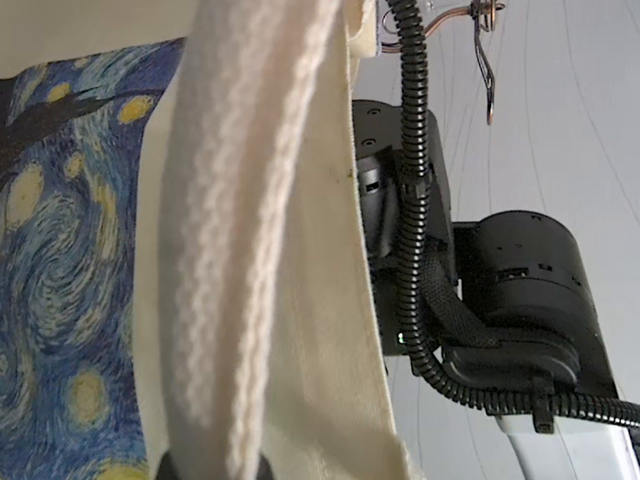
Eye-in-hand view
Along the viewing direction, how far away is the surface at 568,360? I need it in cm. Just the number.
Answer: 30.2
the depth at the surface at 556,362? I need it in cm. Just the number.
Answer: 29.9
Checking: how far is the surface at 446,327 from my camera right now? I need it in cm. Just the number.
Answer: 28.7
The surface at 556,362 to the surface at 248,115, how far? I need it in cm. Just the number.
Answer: 25.6
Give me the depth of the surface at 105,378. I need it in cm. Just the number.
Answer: 22.9
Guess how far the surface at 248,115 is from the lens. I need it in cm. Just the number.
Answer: 7.5
